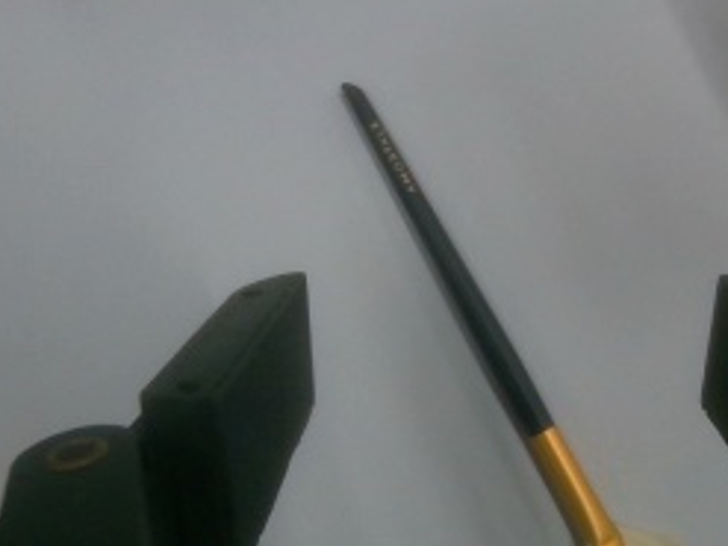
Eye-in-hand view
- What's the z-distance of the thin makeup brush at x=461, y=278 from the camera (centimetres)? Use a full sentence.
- The distance between the lens and the thin makeup brush at x=461, y=278 is 16.9 centimetres.
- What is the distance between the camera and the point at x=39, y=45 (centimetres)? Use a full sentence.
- The picture puts the point at x=39, y=45 at a depth of 18.2 centimetres.
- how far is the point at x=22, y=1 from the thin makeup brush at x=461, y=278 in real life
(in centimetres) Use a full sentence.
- The 3D distance between the thin makeup brush at x=461, y=278 and the point at x=22, y=1 comes to 14.0 centimetres.
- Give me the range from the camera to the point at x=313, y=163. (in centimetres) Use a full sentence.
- The point at x=313, y=163 appears at a camera distance of 17.9 centimetres.
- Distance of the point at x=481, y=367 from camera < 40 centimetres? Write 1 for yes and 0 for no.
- 1
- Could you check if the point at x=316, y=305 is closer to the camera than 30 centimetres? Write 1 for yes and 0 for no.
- 1
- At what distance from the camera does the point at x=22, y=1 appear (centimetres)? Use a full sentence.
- From the lens, the point at x=22, y=1 is about 18.5 centimetres away.
